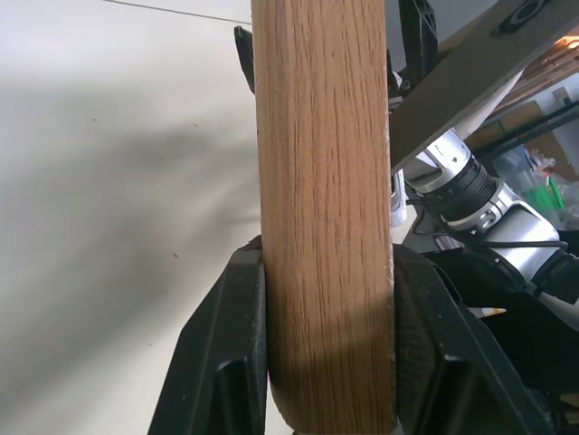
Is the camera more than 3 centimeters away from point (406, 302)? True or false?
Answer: true
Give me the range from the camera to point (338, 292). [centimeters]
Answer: 7.4
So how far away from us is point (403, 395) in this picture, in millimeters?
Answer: 70
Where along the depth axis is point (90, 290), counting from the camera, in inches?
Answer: 7.8
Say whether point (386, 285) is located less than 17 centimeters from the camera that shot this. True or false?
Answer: true
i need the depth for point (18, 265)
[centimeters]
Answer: 17.8
